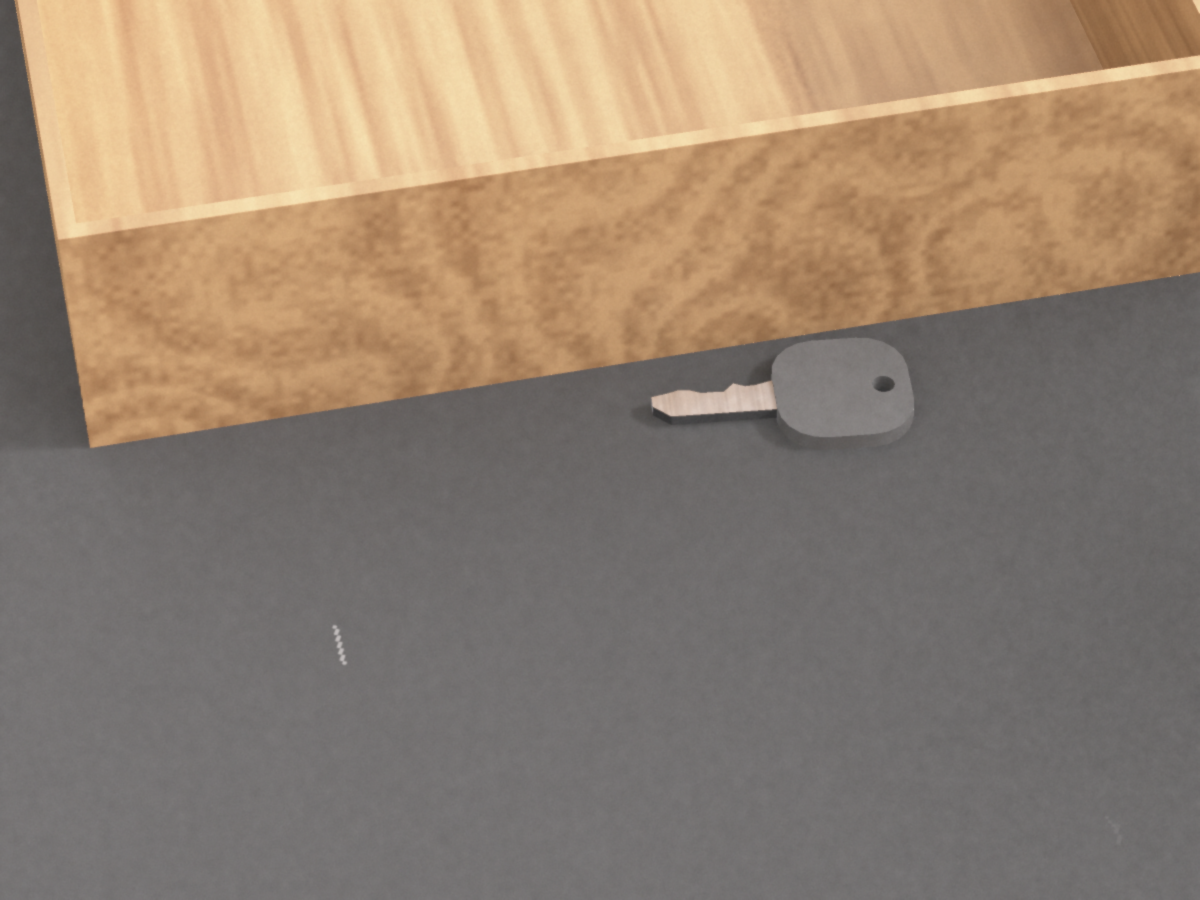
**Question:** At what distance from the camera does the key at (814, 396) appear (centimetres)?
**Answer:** 63.8 centimeters

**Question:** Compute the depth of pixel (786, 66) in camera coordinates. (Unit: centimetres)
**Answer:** 70.1 centimeters

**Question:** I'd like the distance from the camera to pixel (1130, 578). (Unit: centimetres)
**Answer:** 61.2 centimeters

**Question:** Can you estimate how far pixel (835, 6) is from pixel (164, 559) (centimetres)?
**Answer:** 18.6 centimeters

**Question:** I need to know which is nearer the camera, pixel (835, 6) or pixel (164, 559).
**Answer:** pixel (164, 559)

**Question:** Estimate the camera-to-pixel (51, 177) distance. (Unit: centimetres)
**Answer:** 61.0 centimeters

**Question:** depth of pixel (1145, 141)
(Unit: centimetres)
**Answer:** 63.8 centimeters

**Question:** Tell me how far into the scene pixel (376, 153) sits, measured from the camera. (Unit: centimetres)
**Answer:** 68.4 centimeters

